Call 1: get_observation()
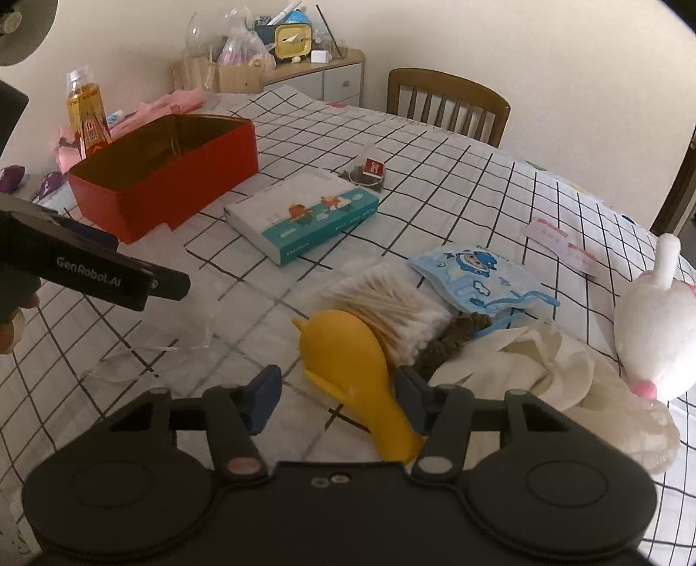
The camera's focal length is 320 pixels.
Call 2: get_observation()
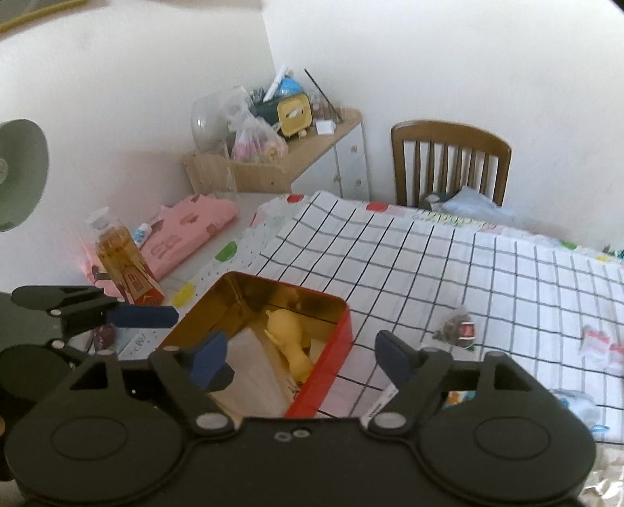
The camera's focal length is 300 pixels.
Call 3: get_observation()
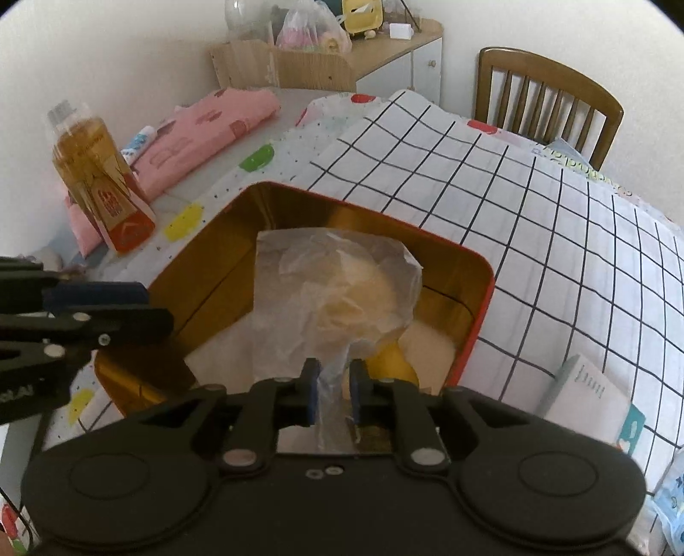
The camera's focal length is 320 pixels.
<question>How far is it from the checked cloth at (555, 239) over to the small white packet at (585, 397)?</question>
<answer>approx 16 centimetres</answer>
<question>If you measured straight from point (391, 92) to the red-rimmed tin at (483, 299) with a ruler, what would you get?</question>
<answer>It's about 61 centimetres.</answer>
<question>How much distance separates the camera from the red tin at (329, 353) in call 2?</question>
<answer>I'd estimate 28 centimetres.</answer>
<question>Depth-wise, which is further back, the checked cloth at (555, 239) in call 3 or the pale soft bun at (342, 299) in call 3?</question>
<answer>The checked cloth is further away.</answer>
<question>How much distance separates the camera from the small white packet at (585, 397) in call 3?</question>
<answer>Depth: 15 centimetres.</answer>
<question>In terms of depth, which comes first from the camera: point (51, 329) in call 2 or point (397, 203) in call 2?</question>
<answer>Point (51, 329) in call 2 is closer.</answer>
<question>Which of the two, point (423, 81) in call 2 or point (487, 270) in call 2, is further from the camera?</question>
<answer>It would be point (423, 81) in call 2.</answer>
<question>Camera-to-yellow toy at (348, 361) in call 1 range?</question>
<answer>That's 16 centimetres.</answer>
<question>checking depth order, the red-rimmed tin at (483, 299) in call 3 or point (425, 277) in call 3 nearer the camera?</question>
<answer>The closer one is the red-rimmed tin at (483, 299) in call 3.</answer>
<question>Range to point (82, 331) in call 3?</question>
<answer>Around 9 centimetres.</answer>
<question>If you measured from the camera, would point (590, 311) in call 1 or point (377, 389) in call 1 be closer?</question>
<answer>Point (377, 389) in call 1.</answer>
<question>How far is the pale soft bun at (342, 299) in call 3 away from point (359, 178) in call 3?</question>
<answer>Just about 19 centimetres.</answer>
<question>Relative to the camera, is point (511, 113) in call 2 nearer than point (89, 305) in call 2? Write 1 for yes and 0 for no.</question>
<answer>0</answer>
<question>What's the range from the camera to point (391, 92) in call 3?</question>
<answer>The depth is 58 centimetres.</answer>
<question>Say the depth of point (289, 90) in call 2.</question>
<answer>The camera is 101 centimetres from point (289, 90) in call 2.</answer>
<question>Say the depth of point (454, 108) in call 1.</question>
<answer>The camera is 92 centimetres from point (454, 108) in call 1.</answer>
